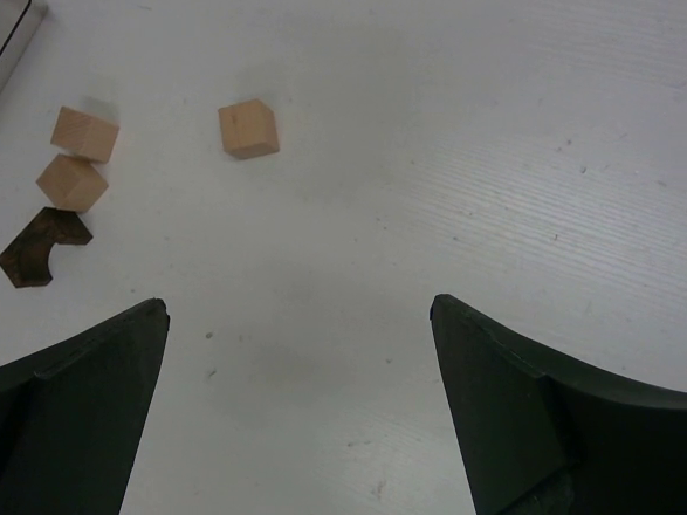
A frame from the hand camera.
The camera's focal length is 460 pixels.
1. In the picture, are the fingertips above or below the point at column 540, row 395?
above
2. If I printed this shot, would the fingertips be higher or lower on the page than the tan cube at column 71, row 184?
lower
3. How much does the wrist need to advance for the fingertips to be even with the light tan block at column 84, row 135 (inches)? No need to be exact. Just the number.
7
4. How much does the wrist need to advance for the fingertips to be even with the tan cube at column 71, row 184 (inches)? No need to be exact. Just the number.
6
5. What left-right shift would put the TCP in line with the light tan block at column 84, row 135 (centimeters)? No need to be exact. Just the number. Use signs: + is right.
-16
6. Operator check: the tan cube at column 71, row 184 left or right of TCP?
left
